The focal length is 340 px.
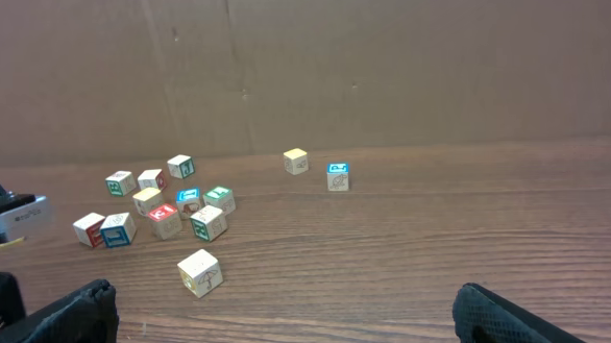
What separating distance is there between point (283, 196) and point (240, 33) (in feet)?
0.92

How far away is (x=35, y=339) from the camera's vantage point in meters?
0.06

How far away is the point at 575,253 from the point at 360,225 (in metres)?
0.21

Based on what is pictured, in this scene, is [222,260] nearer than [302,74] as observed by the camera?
Yes

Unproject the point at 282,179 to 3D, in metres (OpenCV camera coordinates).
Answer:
(-0.038, 0.013, 0.539)

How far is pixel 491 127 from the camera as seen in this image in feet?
1.94

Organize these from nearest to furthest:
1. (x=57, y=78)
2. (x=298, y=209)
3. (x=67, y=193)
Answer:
1. (x=298, y=209)
2. (x=67, y=193)
3. (x=57, y=78)

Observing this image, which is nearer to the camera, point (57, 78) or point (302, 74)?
point (302, 74)

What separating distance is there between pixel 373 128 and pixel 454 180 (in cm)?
17.5

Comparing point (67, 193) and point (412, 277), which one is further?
point (67, 193)

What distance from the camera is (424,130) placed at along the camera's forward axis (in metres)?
0.60

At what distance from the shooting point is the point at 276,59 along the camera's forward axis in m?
0.57

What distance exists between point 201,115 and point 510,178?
1.690 feet

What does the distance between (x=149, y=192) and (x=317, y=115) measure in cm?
30.6

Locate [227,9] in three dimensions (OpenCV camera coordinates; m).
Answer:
(-0.126, -0.261, 0.542)

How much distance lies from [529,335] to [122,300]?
14.51 inches

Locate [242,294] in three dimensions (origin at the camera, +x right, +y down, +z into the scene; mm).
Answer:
(-62, 122, 330)

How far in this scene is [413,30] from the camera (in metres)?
0.53

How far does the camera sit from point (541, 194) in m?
0.44

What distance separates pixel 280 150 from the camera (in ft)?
2.12

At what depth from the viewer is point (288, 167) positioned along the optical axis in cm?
55.1

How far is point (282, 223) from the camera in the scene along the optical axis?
0.43 m

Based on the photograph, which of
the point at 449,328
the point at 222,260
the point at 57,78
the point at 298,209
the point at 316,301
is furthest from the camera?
the point at 57,78
